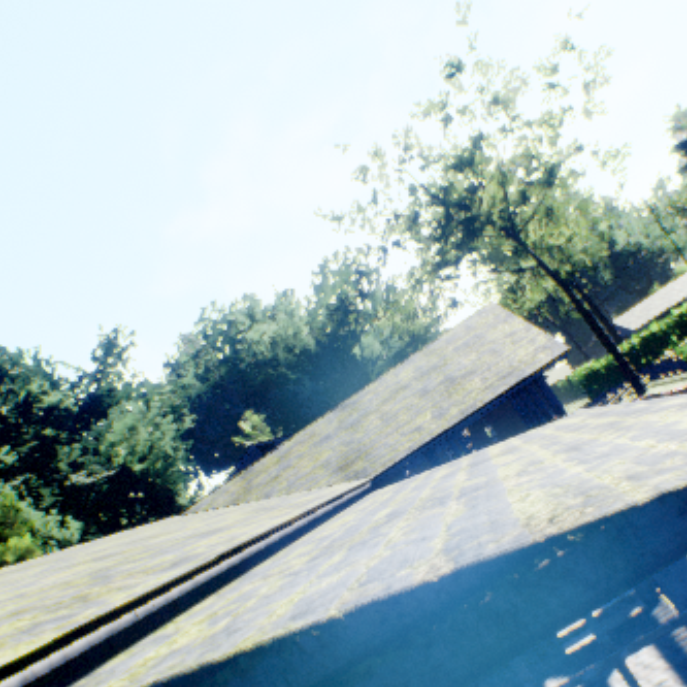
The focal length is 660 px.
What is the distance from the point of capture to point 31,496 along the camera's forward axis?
42258mm

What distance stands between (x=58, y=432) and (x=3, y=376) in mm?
5451

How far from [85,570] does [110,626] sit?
360 centimetres

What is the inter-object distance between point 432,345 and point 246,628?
1522 centimetres

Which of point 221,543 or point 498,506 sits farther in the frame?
point 221,543

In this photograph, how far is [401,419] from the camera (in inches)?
549

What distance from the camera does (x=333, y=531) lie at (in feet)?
20.3

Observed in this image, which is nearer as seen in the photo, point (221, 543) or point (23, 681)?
point (23, 681)

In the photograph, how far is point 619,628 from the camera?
10.3 metres

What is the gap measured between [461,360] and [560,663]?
22.6 feet

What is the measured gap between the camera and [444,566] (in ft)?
7.49

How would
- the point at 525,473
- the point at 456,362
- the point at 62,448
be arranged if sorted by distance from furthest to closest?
1. the point at 62,448
2. the point at 456,362
3. the point at 525,473

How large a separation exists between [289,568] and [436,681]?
2.39 metres

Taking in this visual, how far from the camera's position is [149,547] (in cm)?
784

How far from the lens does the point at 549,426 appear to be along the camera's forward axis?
977 cm

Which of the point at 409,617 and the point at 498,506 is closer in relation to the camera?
the point at 409,617

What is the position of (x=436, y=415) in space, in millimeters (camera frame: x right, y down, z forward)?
(1856, 1478, 12845)

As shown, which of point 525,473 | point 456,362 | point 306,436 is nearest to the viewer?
point 525,473

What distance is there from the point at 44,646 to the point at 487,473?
3.78m

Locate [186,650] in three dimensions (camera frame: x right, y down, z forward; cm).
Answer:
(-67, 133, 271)

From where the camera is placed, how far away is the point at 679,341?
195 feet

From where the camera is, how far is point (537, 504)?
9.30 feet

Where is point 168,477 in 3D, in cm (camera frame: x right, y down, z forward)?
(-1176, 932, 4478)
